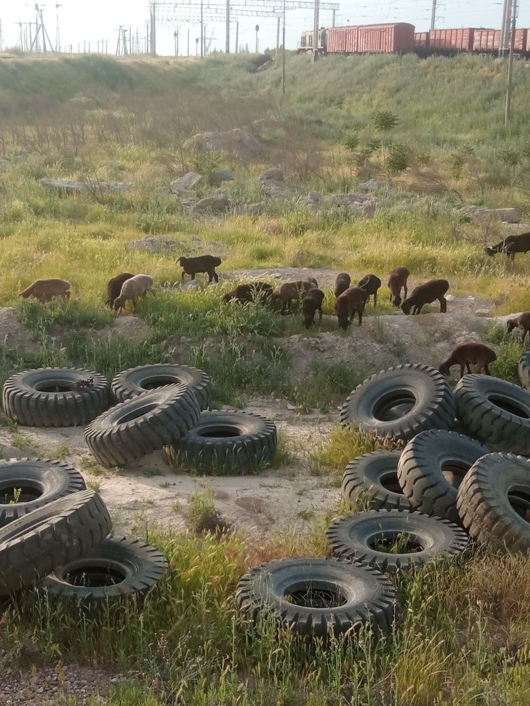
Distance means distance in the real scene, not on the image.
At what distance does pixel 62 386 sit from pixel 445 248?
8.98m

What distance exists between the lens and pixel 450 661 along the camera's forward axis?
4461mm

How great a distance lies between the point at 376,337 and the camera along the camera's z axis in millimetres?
10695

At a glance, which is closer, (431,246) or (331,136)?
(431,246)

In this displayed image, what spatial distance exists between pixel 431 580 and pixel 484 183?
838 inches

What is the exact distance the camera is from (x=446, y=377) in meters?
10.0

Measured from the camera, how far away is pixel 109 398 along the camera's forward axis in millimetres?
9359

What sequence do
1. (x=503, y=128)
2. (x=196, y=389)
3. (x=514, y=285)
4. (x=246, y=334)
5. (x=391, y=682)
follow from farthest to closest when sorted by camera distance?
(x=503, y=128) → (x=514, y=285) → (x=246, y=334) → (x=196, y=389) → (x=391, y=682)

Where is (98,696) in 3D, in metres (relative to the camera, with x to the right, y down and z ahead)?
(-0.87, 1.80, 4.16)

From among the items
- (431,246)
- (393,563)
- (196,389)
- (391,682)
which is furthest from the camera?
(431,246)

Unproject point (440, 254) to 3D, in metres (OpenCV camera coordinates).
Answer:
(3.35, -1.87, 15.16)

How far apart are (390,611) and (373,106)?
1672 inches

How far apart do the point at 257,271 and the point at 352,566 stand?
9520mm

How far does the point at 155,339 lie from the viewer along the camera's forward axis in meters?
10.7

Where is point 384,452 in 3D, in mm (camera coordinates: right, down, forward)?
(1101, 914, 7297)

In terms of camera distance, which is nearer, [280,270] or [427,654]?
[427,654]

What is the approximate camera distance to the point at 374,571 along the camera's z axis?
521 centimetres

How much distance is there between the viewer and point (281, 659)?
446cm

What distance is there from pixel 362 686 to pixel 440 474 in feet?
8.30

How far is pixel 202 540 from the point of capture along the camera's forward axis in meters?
5.93

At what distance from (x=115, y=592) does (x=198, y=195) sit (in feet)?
57.4

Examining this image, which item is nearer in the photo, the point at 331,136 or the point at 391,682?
the point at 391,682

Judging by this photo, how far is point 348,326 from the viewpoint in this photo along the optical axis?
35.8 ft
